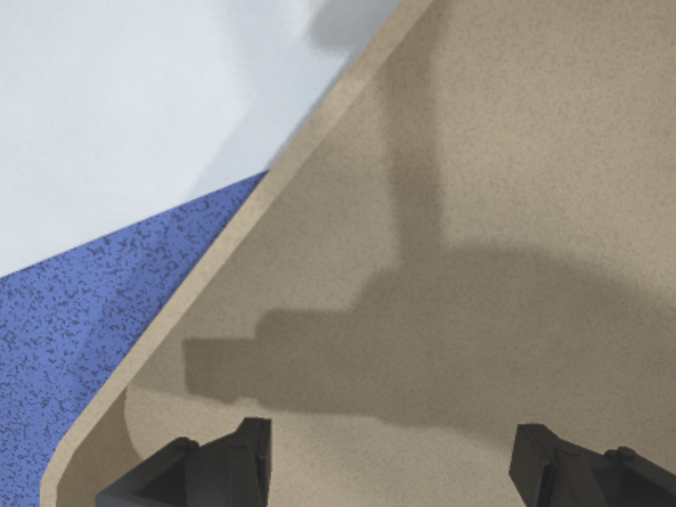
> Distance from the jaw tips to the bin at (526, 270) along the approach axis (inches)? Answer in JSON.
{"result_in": 1.1}
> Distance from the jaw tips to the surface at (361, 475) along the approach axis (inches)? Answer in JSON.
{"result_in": 1.4}
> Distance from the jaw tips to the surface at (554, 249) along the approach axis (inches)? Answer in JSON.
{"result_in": 1.1}
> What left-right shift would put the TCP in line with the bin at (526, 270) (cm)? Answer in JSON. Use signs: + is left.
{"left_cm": -4.5}
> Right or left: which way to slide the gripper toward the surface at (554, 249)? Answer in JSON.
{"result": "right"}
